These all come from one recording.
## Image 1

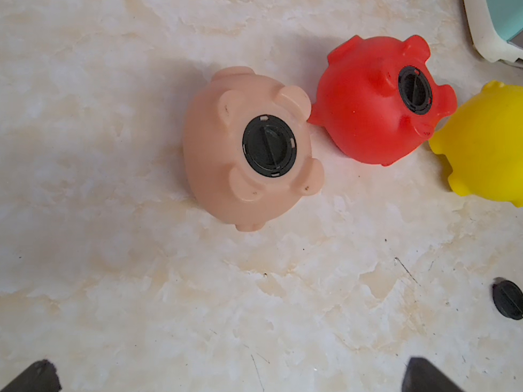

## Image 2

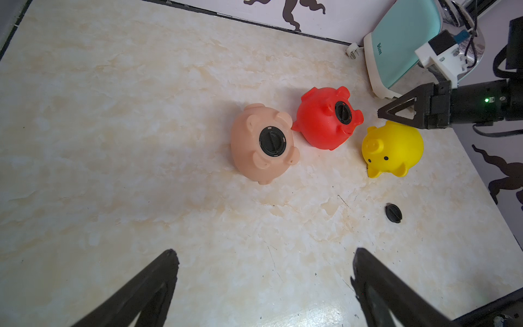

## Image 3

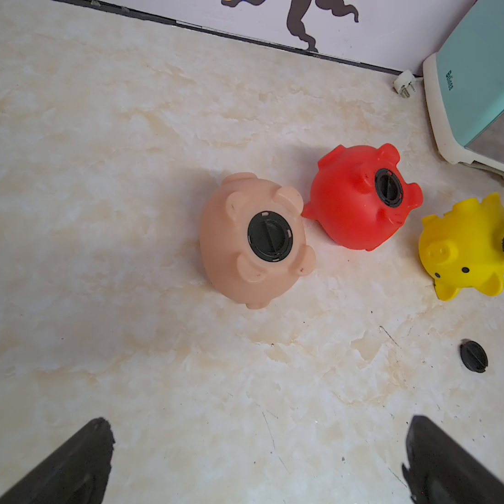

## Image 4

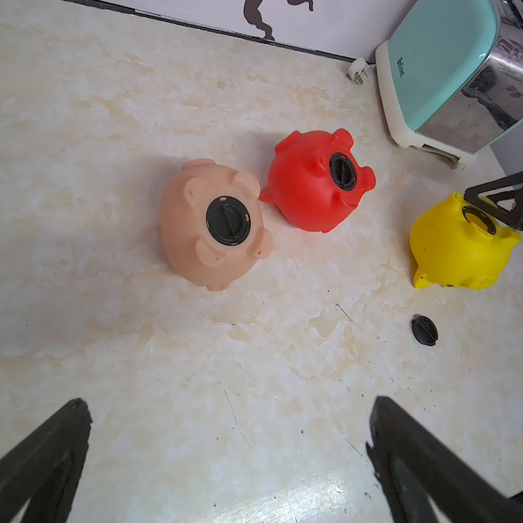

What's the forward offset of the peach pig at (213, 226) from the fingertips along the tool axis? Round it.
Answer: 0.18 m
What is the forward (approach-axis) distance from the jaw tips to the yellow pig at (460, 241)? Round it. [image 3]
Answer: 0.28 m
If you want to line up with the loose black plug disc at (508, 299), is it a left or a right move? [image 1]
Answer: right
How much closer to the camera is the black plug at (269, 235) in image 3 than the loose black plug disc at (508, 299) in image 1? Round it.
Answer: 0.11 m
